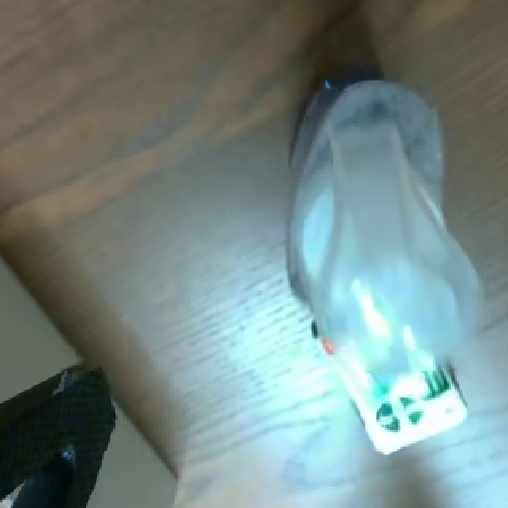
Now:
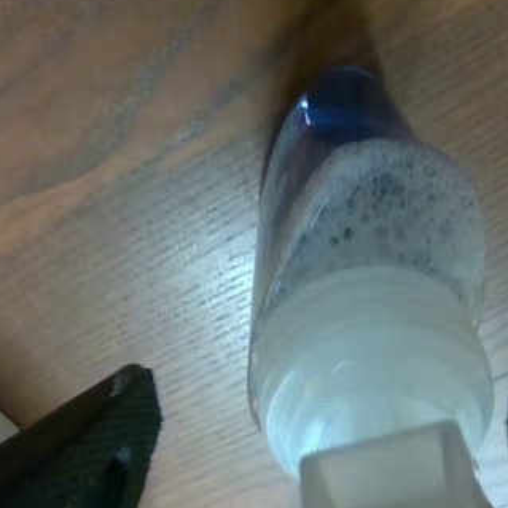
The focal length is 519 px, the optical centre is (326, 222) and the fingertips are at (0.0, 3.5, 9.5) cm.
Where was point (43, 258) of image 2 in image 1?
[119, 215]
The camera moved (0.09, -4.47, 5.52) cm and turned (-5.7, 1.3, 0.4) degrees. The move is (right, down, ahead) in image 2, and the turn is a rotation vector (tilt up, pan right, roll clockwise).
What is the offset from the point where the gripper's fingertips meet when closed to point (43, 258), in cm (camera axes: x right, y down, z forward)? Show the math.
Same point in image 1: (119, 215)
Lens distortion: small
With the camera's turn undone = (119, 215) rotated by (5.7, -1.3, -0.4) degrees = (104, 164)
Parallax in y = 164 - 258 = -94 px
Pixels from centre = 164 - 222 = -58 px
Depth = (focal length * move down - pixels from centre * move ahead) / parallax = (519 * (-4.47) - (-58) * 5.52) / (-94) = (-2319.93 - (-320.16)) / (-94) = -1999.77 / (-94) = 21.3 cm
Right of the camera = (x - centre x) * depth / focal length = (43 - 326) * 21.3 / 519 = -11.6 cm
Down from the camera = (y - centre y) * depth / focal length = (258 - 222) * 21.3 / 519 = 1.5 cm
From the fingertips = (right, down, depth) - fingertips = (-11.6, 1.5, 21.3) - (0.0, 3.5, 9.5) = (-11.6, -2.0, 11.8) cm
If I closed now, would that point be between the fingertips? no
